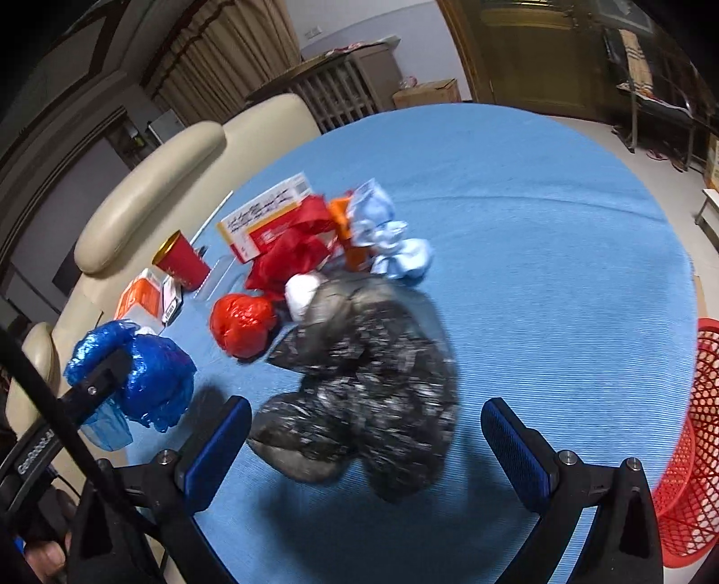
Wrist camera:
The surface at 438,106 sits 0.459 m from the camera.
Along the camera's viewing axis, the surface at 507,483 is 0.110 m out.
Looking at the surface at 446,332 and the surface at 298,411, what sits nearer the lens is the surface at 298,411.
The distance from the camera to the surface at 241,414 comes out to 0.097 m.
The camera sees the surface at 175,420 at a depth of 0.165 m.
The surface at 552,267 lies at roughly 0.165 m from the camera.
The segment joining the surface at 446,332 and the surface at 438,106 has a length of 0.559 m.
